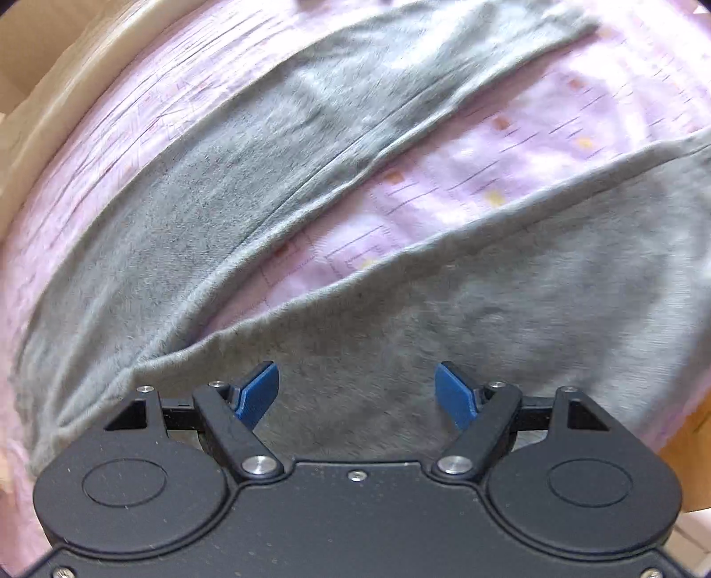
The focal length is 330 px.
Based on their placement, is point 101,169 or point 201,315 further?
point 101,169

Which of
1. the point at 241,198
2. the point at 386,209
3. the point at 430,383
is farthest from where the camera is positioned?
the point at 241,198

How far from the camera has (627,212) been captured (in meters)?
0.142

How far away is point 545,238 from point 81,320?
0.402m

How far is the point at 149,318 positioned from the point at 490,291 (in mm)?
241

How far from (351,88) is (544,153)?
14.7cm

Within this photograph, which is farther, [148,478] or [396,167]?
[396,167]

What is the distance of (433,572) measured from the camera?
0.118ft

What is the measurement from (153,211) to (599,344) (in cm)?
34.6

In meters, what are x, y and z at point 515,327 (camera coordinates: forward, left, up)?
(0.155, -0.080, -0.018)

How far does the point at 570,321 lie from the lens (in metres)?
0.147

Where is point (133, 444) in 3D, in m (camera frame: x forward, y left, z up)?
(0.058, 0.052, -0.035)

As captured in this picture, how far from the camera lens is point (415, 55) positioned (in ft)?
0.696

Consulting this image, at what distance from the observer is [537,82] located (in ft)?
0.596

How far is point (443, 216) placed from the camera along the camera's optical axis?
18.0cm

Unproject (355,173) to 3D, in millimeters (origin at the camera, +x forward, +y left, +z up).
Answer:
(200, 1, 75)

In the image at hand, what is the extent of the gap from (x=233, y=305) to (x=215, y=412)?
13.3 centimetres

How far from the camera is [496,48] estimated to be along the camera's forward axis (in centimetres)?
19.5

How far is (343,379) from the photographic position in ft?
0.582

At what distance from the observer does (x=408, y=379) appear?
0.168 meters

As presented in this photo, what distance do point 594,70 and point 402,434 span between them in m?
0.304

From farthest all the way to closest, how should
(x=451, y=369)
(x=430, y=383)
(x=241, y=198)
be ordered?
(x=241, y=198) → (x=430, y=383) → (x=451, y=369)

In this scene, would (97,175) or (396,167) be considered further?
(97,175)
